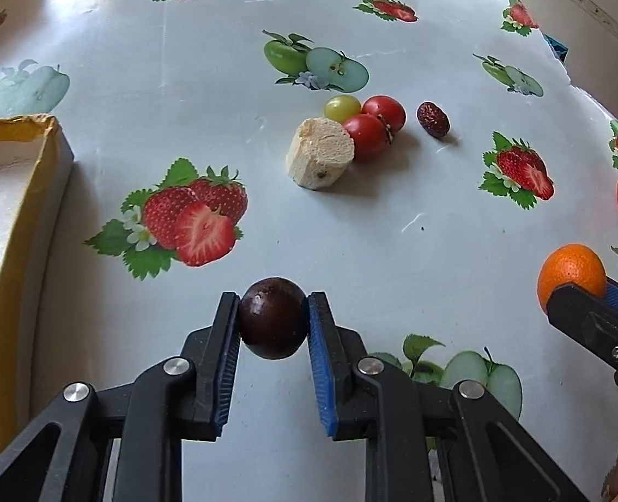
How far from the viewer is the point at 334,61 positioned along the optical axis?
0.847 feet

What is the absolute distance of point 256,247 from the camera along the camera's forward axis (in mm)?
174

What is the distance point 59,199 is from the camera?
0.156 meters

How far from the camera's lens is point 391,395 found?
72mm

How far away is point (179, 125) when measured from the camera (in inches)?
7.84

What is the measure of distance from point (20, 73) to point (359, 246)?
316 mm

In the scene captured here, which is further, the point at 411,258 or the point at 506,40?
the point at 506,40

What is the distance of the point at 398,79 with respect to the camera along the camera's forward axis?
26.4 cm

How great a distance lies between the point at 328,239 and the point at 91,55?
0.244 metres

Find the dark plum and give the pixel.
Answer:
[273,320]

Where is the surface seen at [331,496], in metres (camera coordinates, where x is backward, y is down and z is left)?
(-0.117, 0.107, -0.013)

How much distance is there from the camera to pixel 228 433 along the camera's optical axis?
0.416 feet

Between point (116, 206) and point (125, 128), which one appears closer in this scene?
point (116, 206)

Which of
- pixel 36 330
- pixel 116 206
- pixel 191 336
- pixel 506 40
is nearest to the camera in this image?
pixel 191 336

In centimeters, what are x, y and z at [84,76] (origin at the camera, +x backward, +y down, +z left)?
(-19.3, -13.5, 17.5)

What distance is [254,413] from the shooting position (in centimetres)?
13.3

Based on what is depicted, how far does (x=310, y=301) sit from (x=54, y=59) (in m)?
0.290

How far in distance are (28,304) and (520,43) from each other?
0.602 meters
